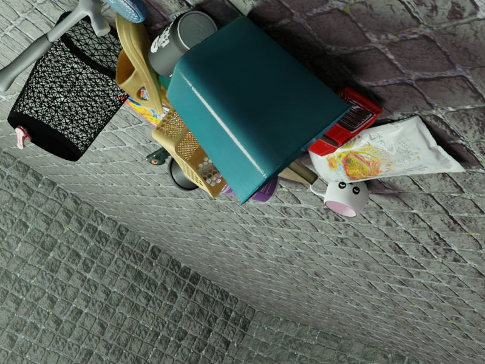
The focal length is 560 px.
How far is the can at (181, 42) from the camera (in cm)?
95.6
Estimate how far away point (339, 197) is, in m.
1.16
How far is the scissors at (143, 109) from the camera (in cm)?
123.9
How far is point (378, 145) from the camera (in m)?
0.99
